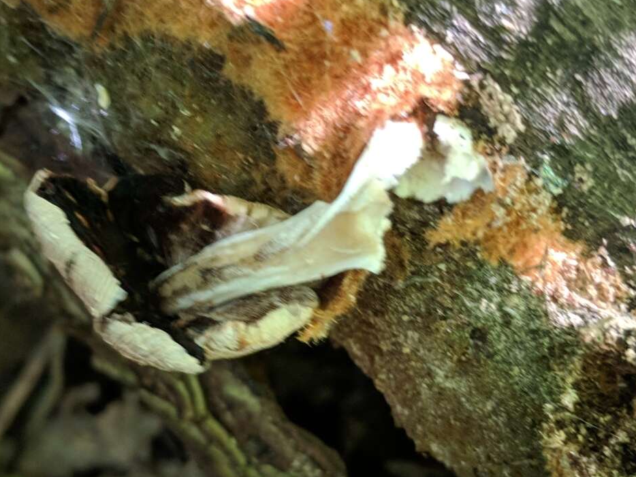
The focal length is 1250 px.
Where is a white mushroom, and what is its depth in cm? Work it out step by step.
Location: (238, 247)
Endpoints: (75, 293), (489, 180)
Size in the image = √((489 − 75)² + (293 − 180)²) = 429 px
True size ≈ 6.4 cm
Depth = focal length × true size / size in the image = 1250 × 6.4 / 429 = 18.6 cm
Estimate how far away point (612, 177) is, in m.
0.174
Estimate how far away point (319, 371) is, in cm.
21.6
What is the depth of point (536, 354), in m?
0.181
